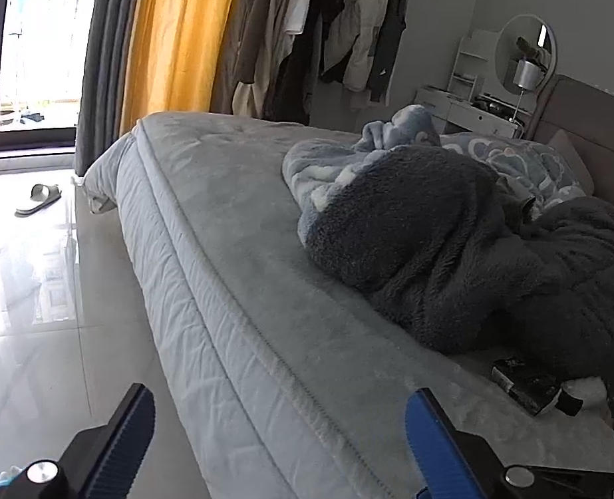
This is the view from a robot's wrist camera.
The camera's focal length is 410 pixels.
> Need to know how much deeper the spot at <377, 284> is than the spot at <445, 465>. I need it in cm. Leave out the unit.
33.1
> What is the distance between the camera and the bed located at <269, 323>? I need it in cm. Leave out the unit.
38.5
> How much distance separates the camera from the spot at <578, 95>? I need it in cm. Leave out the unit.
177.5
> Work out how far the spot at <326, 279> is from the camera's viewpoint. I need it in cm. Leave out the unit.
45.3
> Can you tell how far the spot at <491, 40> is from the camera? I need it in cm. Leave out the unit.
225.4
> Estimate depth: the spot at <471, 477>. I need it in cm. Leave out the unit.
7.4
